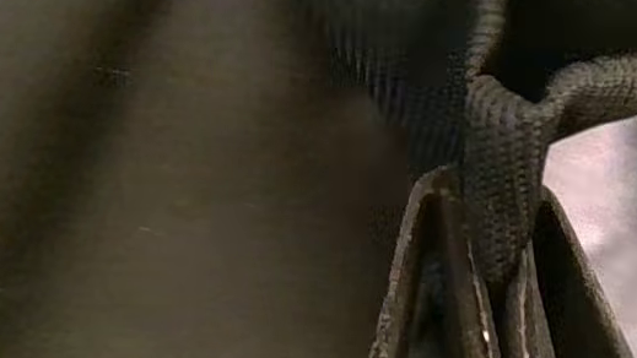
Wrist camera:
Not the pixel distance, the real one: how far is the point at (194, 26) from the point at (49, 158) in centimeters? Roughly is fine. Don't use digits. four centimetres
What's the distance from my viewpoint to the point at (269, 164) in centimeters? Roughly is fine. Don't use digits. sixteen centimetres
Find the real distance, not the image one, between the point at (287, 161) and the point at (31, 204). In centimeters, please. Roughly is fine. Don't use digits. five centimetres
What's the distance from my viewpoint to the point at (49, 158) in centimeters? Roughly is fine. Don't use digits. sixteen centimetres
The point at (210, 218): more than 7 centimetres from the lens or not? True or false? true
